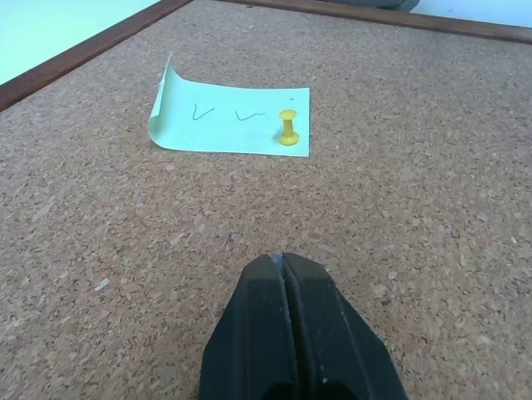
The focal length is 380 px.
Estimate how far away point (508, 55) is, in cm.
19.8
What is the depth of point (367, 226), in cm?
12.0
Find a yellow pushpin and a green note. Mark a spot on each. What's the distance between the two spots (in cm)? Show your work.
Yellow pushpin: pixel (289, 138), depth ≈ 15.2 cm
Green note: pixel (201, 118), depth ≈ 16.5 cm
Difference across the image ≈ 3.9 cm
Depth difference = 16.5 - 15.2 = 1.3 cm
Total distance = √(difference across the image² + depth difference²) = √(3.9² + 1.3²) = 4.1 cm
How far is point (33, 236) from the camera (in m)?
0.121
